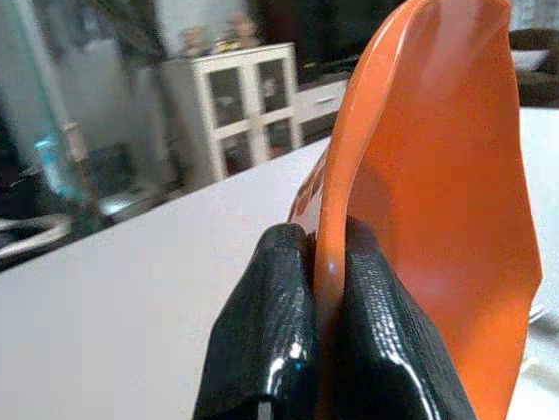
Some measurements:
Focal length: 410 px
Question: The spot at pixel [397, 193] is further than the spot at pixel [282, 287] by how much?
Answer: 4.5 inches.

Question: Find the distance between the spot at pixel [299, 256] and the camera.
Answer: 2.9 inches.

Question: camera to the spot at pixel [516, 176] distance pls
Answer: 7.5 inches.

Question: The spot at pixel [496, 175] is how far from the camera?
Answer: 7.5 inches.

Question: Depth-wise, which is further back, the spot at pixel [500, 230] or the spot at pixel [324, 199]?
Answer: The spot at pixel [500, 230].

